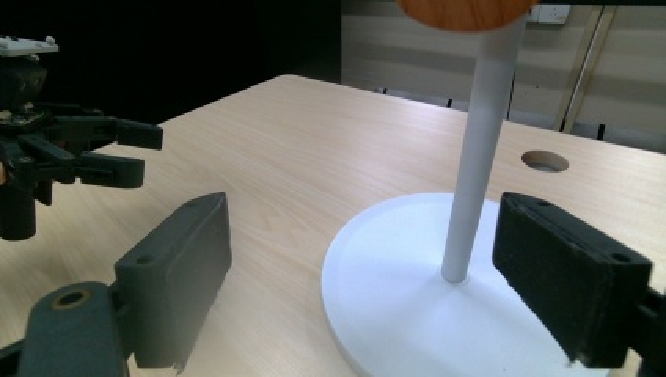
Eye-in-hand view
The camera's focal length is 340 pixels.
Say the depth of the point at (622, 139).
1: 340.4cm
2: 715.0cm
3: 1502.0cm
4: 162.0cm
4
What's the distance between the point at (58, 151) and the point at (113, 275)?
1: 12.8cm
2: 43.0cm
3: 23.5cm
1
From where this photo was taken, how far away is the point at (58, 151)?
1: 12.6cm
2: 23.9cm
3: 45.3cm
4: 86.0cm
2
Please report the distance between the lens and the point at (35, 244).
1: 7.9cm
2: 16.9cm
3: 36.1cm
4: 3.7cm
3
